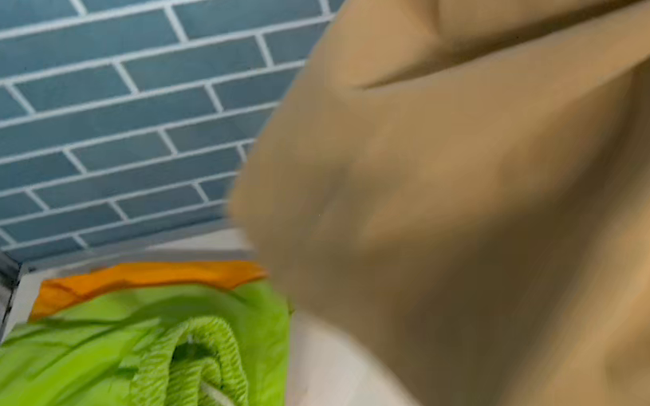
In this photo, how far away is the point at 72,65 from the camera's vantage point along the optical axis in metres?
0.485

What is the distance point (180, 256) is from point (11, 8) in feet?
0.973

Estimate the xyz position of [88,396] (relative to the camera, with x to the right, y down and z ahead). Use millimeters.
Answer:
(-175, 136, 484)

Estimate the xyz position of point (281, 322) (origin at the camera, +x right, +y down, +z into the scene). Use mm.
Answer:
(-33, 99, 523)

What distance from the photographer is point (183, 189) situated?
623 millimetres

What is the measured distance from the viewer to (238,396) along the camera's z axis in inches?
18.44

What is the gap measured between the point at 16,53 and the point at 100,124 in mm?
89

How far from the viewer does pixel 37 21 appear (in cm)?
45.0

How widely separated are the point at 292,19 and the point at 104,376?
1.018 ft

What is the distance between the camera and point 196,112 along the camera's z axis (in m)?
0.537

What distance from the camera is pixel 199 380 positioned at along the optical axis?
0.477 m

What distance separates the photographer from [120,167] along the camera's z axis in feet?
1.923

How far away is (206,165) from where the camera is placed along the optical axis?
59.8 cm

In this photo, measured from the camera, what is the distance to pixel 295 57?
49.6 cm

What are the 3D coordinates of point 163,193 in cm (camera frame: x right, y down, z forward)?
(-16.4, -1.4, 62.6)
